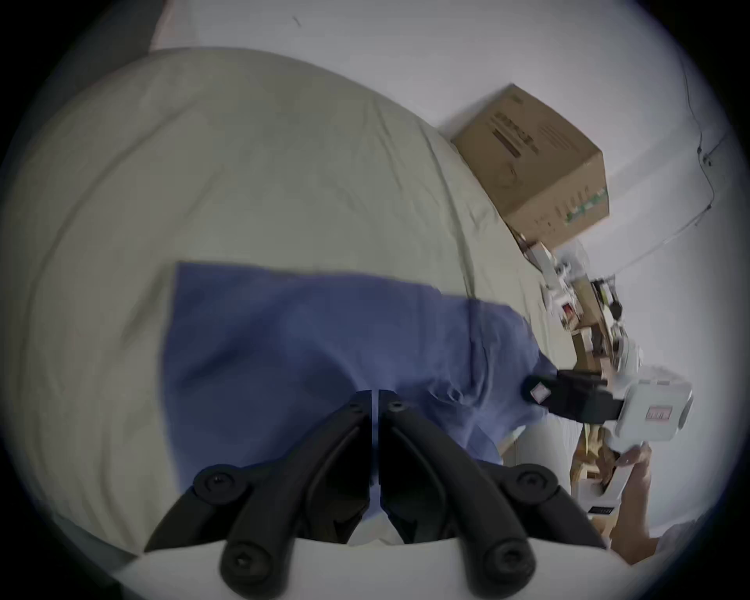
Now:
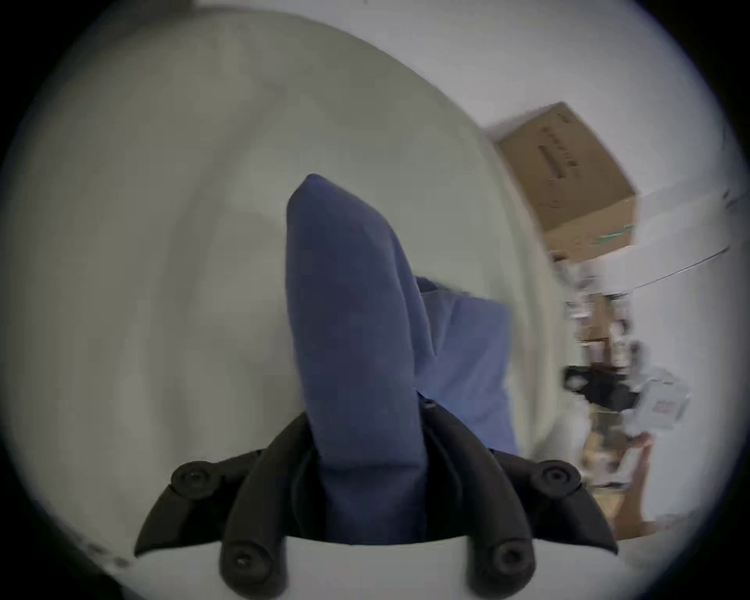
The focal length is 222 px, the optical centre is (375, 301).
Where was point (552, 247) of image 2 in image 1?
[520, 232]
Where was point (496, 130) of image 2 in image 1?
[450, 126]
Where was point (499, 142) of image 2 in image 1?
[454, 138]
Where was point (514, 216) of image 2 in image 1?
[453, 190]
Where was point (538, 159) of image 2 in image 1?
[492, 145]
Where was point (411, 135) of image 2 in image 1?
[299, 114]
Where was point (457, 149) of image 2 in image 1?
[372, 127]
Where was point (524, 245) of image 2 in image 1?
[465, 217]
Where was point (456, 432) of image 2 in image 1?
on the gripper
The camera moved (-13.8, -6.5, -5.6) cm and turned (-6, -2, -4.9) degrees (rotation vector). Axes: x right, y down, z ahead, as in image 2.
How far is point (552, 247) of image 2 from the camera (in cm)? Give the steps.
Match in image 1: (520, 232)
Lens distortion: too large to triangulate
Depth ≈ 76.7 cm
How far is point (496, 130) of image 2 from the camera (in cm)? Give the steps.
Match in image 1: (450, 126)
Lens distortion: too large to triangulate
Depth ≈ 79.4 cm
